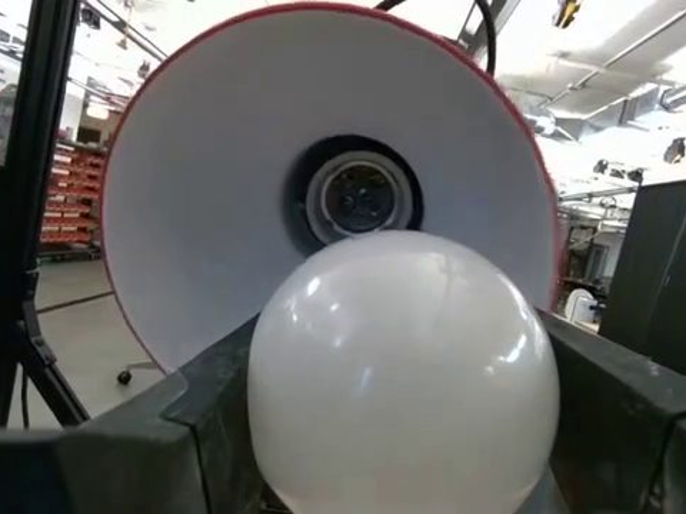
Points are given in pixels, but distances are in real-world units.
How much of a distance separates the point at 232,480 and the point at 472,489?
0.04 m

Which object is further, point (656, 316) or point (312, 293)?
point (656, 316)

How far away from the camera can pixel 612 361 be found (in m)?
0.07

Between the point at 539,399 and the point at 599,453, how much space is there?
0.039 ft

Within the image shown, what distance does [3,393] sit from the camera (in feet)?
1.78

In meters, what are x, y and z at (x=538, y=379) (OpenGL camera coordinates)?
(0.032, -0.020, -0.075)

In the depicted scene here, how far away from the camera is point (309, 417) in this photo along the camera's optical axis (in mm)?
70

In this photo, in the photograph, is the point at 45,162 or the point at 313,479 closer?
the point at 313,479

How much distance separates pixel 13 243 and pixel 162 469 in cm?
59.3

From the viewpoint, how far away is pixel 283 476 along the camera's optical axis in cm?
7.2

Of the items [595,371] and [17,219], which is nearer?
[595,371]

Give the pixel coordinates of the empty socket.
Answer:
[358, 196]

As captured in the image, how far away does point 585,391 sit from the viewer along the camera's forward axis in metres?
0.07

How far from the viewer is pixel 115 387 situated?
2.29m

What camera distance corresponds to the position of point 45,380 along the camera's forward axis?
545 mm

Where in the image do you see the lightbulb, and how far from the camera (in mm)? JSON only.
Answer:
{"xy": [400, 374], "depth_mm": 70}

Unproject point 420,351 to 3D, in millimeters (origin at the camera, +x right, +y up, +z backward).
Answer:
(12, -15, -71)

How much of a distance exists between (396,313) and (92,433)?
4.5 cm

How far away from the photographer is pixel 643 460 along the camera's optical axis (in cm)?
6.1
